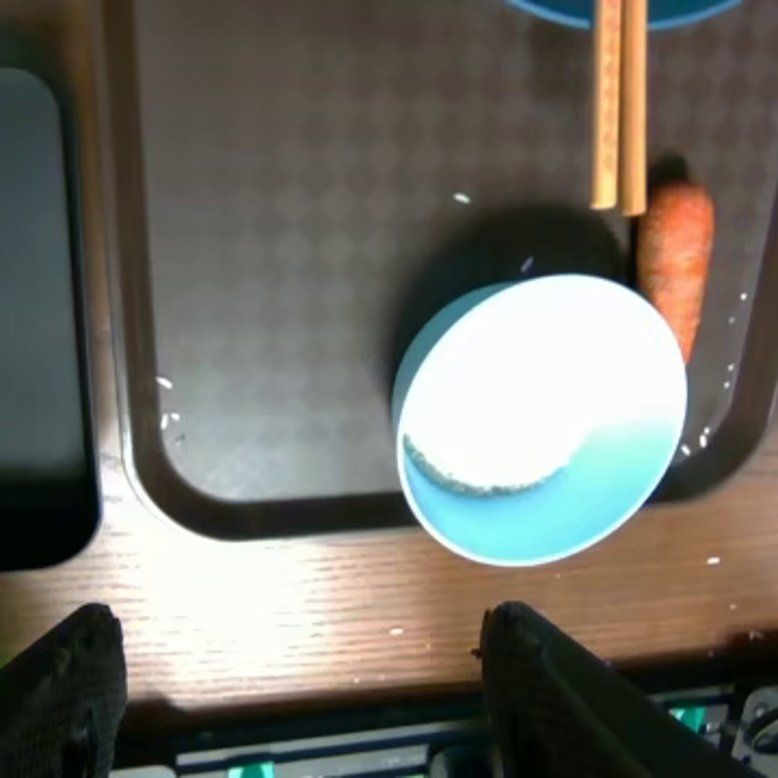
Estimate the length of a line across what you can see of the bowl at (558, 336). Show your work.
Real size ≈ 11.6 cm
Edges: (396, 442), (686, 399)
Apparent size = √((686 - 396)² + (442 - 399)²) = 293 px
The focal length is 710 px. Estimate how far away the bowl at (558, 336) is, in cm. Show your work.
Depth = focal length · real size / apparent size = 710 · 11.6 / 293 = 28.1 cm
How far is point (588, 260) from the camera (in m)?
0.30
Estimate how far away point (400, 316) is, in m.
0.29
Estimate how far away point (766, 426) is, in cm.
32.8
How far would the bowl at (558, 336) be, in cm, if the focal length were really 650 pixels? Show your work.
Depth = focal length · real size / apparent size = 650 · 11.6 / 293 = 25.7 cm
